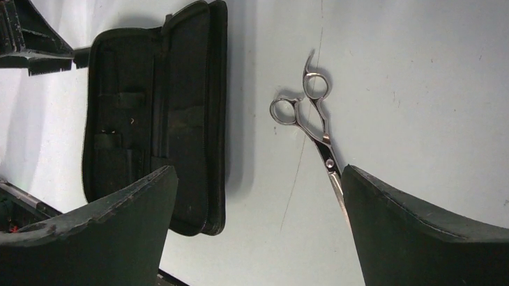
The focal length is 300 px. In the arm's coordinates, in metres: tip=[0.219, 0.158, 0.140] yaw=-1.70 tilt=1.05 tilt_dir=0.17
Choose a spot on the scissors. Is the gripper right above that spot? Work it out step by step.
Scissors: at (321, 142)
Where the gripper would land: (323, 168)
Error right in the picture ≈ -0.001 m
Error up in the picture ≈ 0.023 m
Picture right, in the arm's axes = (cos(yaw), sin(yaw)) = (cos(-1.70), sin(-1.70)) = (-0.129, -0.992)
Picture up, in the arm's axes = (-sin(yaw), cos(yaw)) = (0.992, -0.129)
Move = error right · picture right + error up · picture up = -0.001 · (-0.129, -0.992) + 0.023 · (0.992, -0.129) = (0.023, -0.002) m
Goal = tip + move = (0.219, 0.158) + (0.023, -0.002) = (0.242, 0.156) m
Length of the move = √(0.023² + (-0.002)²) = 0.023 m
Lined up (within 0.02 m)? 0.023 ≥ 0.02, so no
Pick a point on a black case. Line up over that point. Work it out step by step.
Black case: at (157, 66)
Where the gripper would land: (323, 168)
Error right in the picture ≈ -0.181 m
Error up in the picture ≈ 0.113 m
Picture right, in the arm's axes = (cos(yaw), sin(yaw)) = (cos(-1.70), sin(-1.70)) = (-0.129, -0.992)
Picture up, in the arm's axes = (-sin(yaw), cos(yaw)) = (0.992, -0.129)
Move = error right · picture right + error up · picture up = -0.181 · (-0.129, -0.992) + 0.113 · (0.992, -0.129) = (0.135, 0.165) m
Goal = tip + move = (0.219, 0.158) + (0.135, 0.165) = (0.354, 0.323) m
Length of the move = √(0.135² + 0.165²) = 0.213 m
Lined up before moving (within 0.02 m)? 0.213 ≥ 0.02, so no
